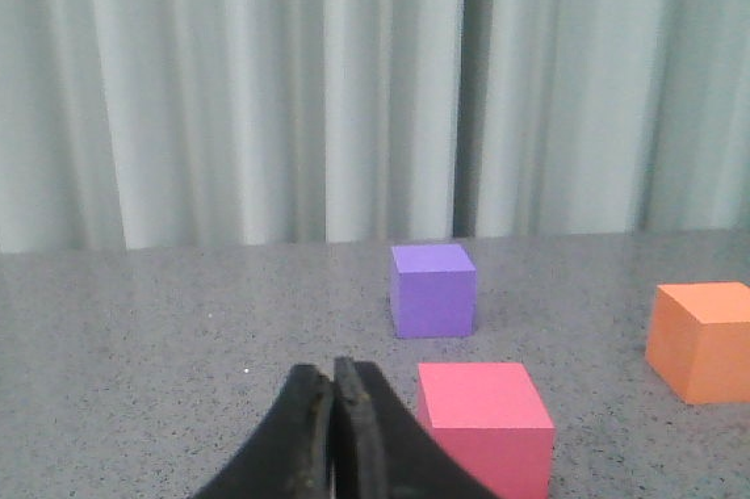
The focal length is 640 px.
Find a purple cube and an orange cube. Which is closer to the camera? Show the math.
Purple cube: at (432, 276), depth ≈ 50.6 cm
Orange cube: at (699, 338), depth ≈ 41.7 cm
Comparison: 41.7 < 50.6
Closer: orange cube
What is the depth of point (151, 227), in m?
0.75
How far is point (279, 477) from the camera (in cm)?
7.8
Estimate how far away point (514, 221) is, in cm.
76.2
